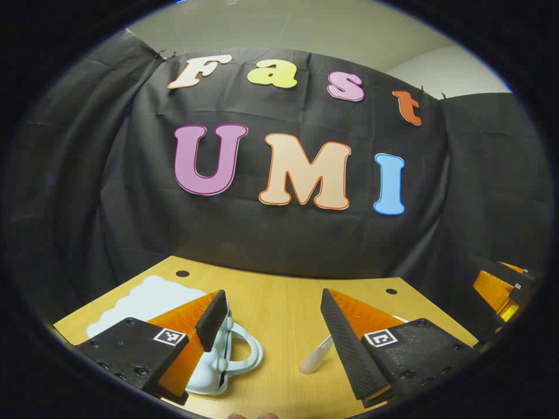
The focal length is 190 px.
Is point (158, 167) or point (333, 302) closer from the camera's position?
point (333, 302)

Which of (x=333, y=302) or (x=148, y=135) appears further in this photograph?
(x=148, y=135)

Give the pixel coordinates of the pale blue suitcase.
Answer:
(149, 302)

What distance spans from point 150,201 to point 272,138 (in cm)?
57.9

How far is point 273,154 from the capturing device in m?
0.630

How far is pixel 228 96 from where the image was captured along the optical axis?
0.592 meters

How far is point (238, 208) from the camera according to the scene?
663 mm

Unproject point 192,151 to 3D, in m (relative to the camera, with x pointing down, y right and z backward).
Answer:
(-0.249, -0.323, -0.609)

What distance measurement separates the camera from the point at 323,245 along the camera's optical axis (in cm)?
69.1

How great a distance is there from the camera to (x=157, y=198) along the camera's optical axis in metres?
0.653

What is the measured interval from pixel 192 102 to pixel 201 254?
2.368ft

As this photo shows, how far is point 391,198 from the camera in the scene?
668 millimetres

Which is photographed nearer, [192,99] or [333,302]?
[333,302]

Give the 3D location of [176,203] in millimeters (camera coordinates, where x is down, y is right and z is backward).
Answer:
(-27, -409, -658)

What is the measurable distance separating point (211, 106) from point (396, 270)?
1127 millimetres

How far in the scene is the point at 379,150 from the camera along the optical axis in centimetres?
64.3

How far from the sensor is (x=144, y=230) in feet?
2.222

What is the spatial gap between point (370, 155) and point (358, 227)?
1.078ft
